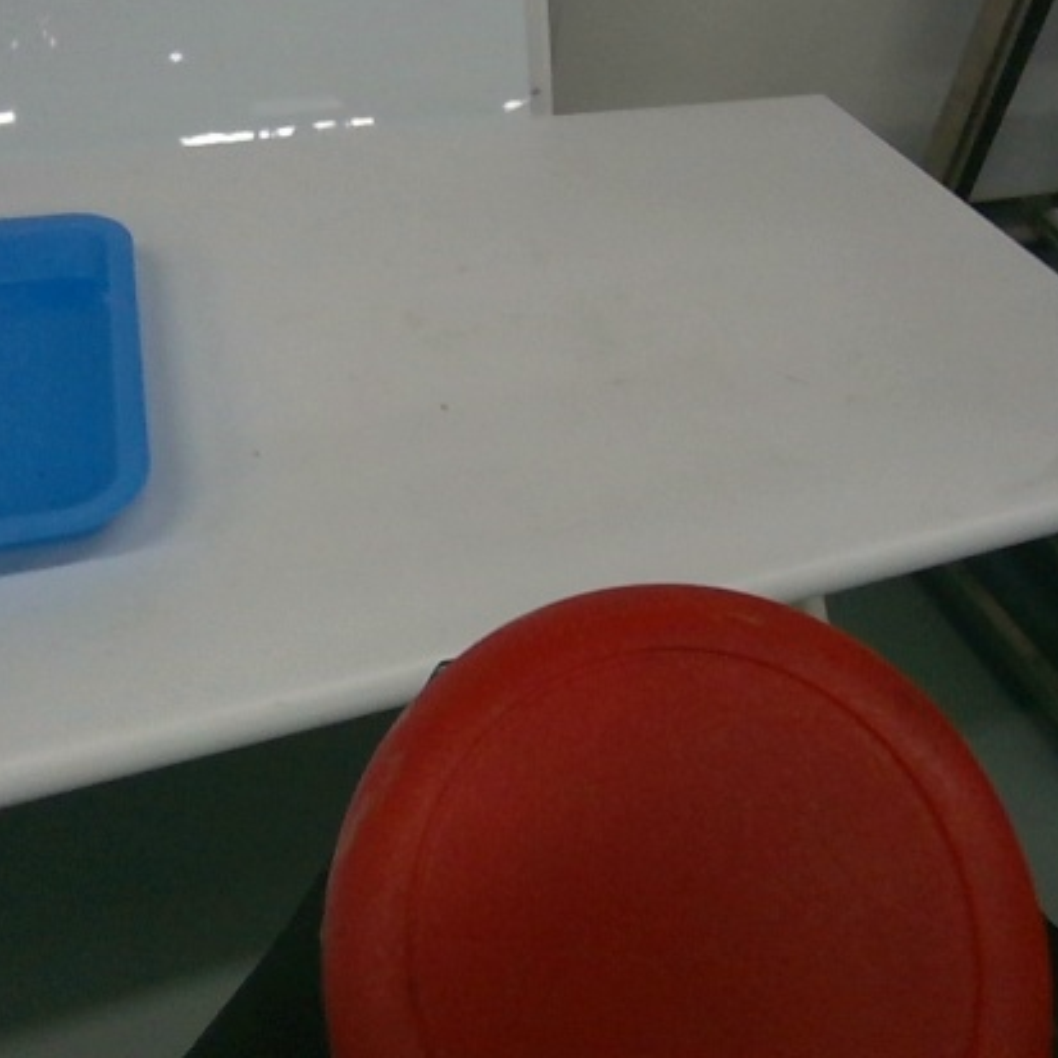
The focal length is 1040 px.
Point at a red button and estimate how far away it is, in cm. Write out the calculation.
Pixel: (687, 833)
Edge pixels: (344, 821), (1010, 821)
Size in pixels = 1010 - 344 = 666 px
True size ≈ 4.5 cm
Depth = focal length * true size / size in pixels = 1040 * 4.5 / 666 = 7.0 cm
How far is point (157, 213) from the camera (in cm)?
65.8
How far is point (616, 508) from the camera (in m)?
0.51
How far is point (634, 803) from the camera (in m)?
0.07
